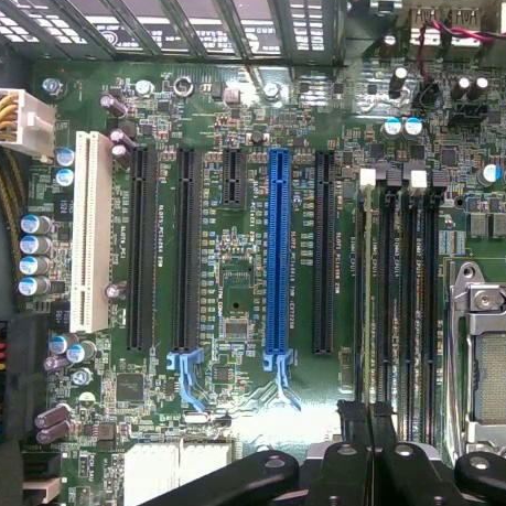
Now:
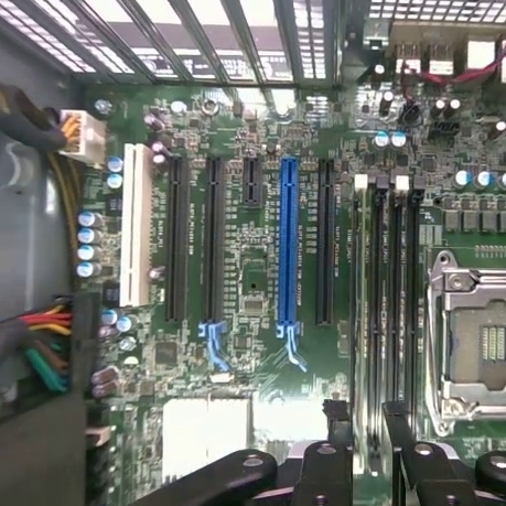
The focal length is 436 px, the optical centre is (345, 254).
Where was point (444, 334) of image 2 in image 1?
[469, 364]
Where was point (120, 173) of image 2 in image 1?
[71, 168]
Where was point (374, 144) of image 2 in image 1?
[383, 133]
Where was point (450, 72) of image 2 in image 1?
[477, 43]
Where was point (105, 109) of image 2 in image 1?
[55, 90]
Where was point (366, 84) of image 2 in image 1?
[373, 59]
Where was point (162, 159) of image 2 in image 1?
[123, 150]
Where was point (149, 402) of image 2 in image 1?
[109, 448]
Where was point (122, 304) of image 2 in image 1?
[73, 329]
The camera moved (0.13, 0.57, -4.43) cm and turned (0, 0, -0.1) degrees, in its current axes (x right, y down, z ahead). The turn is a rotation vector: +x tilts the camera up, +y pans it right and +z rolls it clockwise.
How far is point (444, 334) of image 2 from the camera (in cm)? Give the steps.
In image 1: (469, 364)
Lens distortion: small
Without the rotation = (469, 364) rotated by (0, 0, 0.1) degrees = (469, 364)
Shift in y = 364 - 334 = 30 px
Pixels from centre = 364 - 254 = 110 px
Depth = (focal length × move down - pixels from centre × move ahead) / shift = (436 × 0.57 - 110 × (-4.43)) / 30 = (248.52 - (-487.3)) / 30 = 735.82 / 30 = 24.5 cm
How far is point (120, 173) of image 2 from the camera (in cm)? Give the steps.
In image 1: (71, 168)
Lens distortion: small
Without the rotation = (71, 168) rotated by (0, 0, 0.1) degrees = (71, 168)
Shift in x = 71 - 120 = -49 px
Pixels from centre = 71 - 345 = -274 px
Depth = (focal length × move right - pixels from centre × move ahead) / shift = (436 × 0.13 - (-274) × (-4.43)) / (-49) = (56.68 - 1213.82) / (-49) = -1157.14 / (-49) = 23.6 cm
